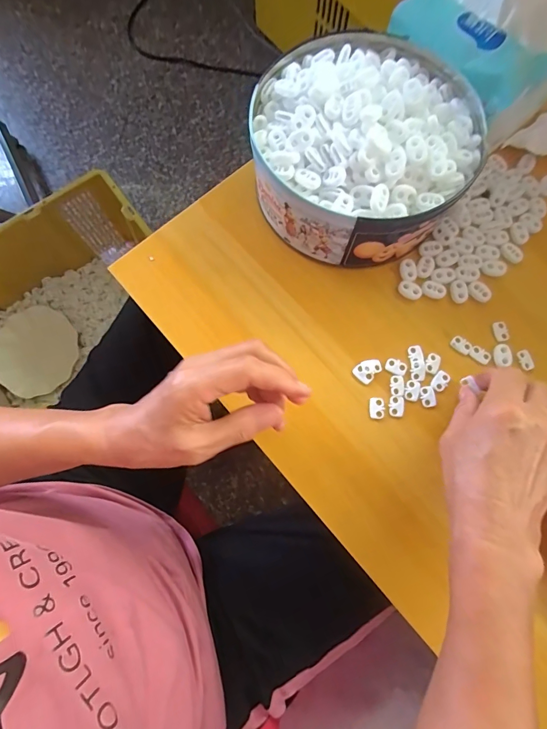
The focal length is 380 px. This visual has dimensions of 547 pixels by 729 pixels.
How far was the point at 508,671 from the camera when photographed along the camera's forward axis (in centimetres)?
21.3

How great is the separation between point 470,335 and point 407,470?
0.454 feet

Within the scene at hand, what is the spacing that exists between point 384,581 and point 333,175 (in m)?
0.322

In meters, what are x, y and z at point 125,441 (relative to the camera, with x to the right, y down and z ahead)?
(-0.105, 0.055, 0.270)

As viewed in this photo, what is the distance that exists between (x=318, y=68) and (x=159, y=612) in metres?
0.469

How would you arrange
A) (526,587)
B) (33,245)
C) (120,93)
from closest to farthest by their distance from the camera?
(526,587) → (33,245) → (120,93)

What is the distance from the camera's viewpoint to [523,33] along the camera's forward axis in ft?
1.005

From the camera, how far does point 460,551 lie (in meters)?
0.244

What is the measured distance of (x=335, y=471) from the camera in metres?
0.327

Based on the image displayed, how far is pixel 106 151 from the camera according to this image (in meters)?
0.992

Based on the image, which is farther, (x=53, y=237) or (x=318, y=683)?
(x=53, y=237)

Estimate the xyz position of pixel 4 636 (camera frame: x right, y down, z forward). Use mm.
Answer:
(-133, 134, 188)

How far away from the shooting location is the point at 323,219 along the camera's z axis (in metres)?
0.309

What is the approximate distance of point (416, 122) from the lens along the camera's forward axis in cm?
30.4

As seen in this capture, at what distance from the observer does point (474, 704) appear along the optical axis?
213mm

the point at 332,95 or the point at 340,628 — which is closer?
the point at 332,95

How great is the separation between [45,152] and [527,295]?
114.5 centimetres

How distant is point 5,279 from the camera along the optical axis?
0.765m

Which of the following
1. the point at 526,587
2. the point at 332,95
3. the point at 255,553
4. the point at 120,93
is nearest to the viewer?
the point at 526,587

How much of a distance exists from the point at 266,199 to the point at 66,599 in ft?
1.088

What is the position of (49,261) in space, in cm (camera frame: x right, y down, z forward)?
(-46.7, -21.4, 79.5)

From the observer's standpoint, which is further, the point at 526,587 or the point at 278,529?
the point at 278,529

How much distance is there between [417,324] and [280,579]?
0.927 feet
